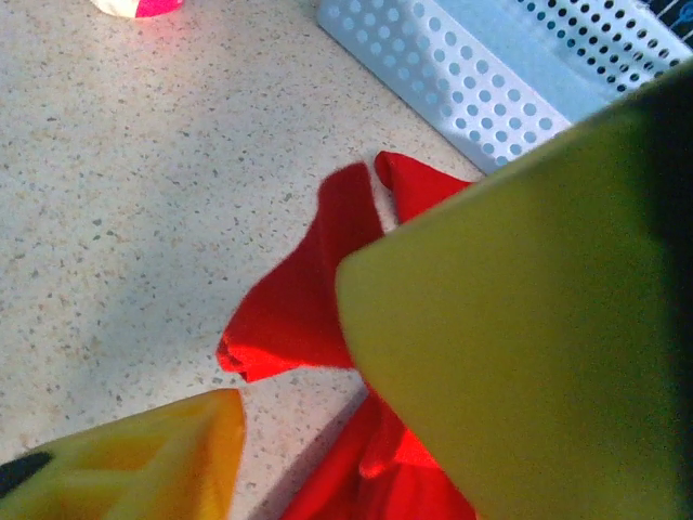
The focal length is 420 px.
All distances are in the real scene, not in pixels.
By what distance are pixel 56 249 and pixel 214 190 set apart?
0.088m

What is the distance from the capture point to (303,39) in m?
0.336

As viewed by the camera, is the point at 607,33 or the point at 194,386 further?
the point at 607,33

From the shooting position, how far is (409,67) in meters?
0.322

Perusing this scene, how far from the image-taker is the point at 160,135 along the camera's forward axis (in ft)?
0.839

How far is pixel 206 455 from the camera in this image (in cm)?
7.6

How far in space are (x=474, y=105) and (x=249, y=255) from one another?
0.199 meters

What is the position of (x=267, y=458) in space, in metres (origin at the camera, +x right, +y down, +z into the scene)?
(-0.039, 0.098, 0.206)

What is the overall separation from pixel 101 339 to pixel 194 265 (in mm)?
58

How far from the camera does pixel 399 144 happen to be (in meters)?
0.327

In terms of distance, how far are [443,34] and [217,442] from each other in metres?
0.294

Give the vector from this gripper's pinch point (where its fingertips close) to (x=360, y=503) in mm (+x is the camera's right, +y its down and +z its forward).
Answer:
(5, 84, 110)

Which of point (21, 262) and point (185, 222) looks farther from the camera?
point (185, 222)

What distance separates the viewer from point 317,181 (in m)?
0.285

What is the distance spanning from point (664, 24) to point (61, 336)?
60.5cm

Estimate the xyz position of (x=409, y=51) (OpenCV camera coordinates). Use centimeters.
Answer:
(4.7, -15.5, 31.2)

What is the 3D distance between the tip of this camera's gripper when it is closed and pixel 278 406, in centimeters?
13.6

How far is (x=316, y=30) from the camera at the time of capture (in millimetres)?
346

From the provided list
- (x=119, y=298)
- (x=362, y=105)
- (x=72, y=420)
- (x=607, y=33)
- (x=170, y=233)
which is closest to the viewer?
(x=72, y=420)

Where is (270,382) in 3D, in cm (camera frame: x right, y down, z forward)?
(-4.0, 6.5, 22.1)

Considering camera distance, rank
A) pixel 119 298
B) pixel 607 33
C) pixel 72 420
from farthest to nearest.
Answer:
pixel 607 33, pixel 119 298, pixel 72 420

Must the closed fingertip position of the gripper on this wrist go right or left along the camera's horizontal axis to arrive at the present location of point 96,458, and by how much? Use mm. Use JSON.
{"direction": "left", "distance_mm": 42}

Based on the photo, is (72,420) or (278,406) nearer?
(72,420)

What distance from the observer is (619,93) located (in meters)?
0.480

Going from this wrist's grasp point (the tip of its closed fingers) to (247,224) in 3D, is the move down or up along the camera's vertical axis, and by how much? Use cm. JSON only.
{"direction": "up", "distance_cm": 5.5}

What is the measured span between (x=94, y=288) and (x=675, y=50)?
0.575 meters

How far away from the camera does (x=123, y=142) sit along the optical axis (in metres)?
0.245
